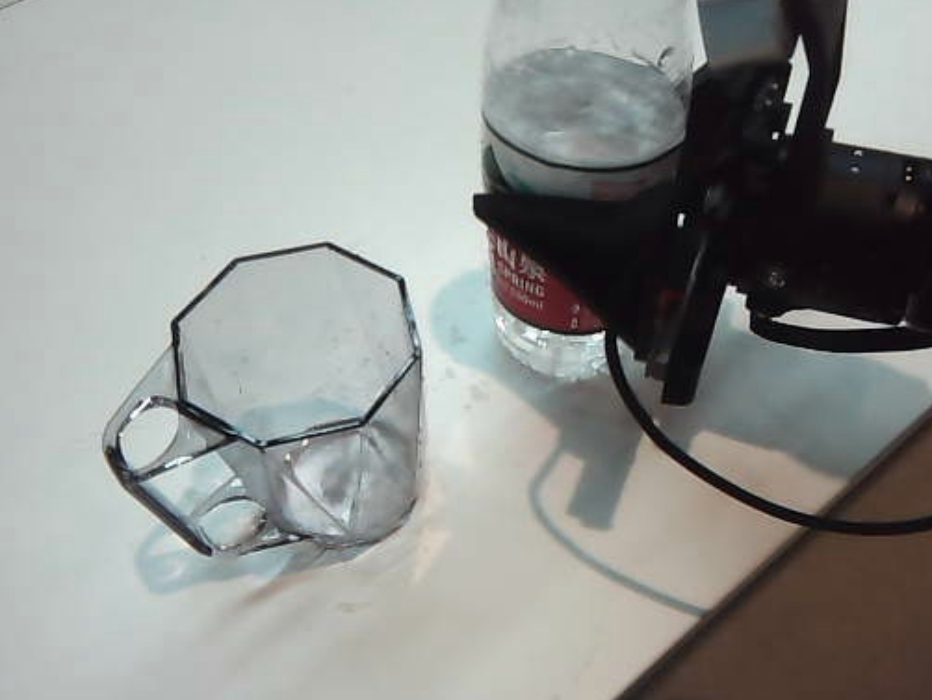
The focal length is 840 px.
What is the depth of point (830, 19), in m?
0.238
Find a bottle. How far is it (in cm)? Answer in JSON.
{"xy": [587, 73], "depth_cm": 26.5}
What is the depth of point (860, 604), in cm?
100.6
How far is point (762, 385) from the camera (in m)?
0.388
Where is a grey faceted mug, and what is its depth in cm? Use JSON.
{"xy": [273, 390], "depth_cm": 35.0}
